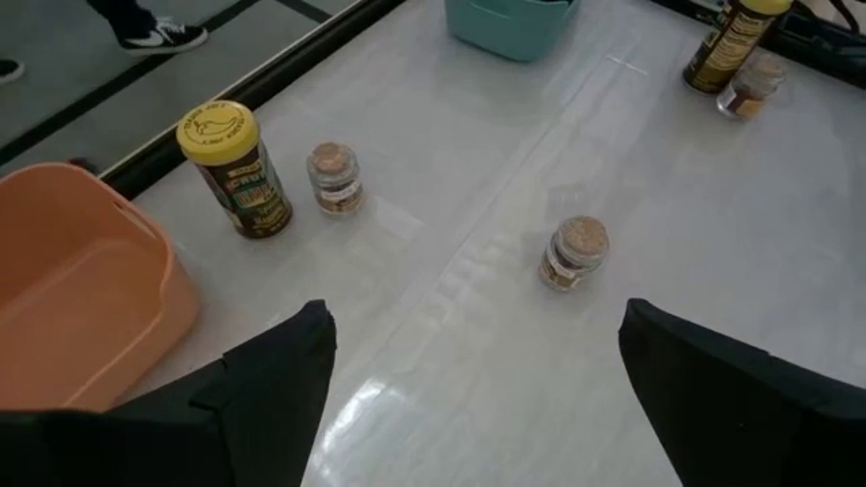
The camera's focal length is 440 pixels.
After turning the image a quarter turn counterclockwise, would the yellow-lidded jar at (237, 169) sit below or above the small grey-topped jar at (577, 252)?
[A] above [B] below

[B] below

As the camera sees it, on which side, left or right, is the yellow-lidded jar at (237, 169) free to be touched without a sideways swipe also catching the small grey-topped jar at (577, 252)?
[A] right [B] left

[B] left

